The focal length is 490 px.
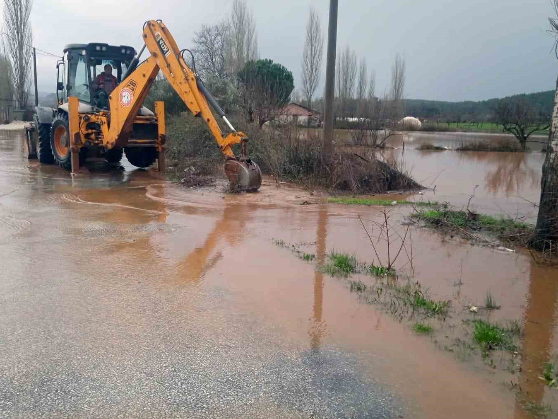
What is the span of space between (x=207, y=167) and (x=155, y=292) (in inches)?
384

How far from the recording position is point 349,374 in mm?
3776

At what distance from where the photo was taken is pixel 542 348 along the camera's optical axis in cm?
425

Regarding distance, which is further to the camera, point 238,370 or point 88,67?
point 88,67

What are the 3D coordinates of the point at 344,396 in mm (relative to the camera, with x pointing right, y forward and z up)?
(458, 3473, -1317)

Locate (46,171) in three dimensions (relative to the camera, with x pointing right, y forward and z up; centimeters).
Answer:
(-692, 1427, 112)

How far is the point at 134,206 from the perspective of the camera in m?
9.80

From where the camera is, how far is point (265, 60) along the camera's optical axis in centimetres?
3980

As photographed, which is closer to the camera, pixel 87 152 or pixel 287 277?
pixel 287 277

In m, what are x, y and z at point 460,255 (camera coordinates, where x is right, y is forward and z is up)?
(2.55, 6.96, -0.65)

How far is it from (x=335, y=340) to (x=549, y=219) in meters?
4.31

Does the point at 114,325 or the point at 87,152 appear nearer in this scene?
the point at 114,325

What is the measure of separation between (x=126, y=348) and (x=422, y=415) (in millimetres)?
2352

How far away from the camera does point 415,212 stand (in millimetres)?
9536

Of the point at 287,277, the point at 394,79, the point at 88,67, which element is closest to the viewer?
the point at 287,277

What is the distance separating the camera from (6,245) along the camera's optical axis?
6.75m

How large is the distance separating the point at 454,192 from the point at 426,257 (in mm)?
7504

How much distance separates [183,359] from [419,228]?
18.3 feet

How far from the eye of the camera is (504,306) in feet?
16.9

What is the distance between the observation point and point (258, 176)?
11.4 m

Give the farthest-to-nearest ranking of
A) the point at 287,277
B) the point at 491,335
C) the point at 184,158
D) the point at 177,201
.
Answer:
the point at 184,158 → the point at 177,201 → the point at 287,277 → the point at 491,335

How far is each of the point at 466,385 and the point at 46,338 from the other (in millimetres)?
3407

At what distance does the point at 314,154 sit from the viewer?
13288mm
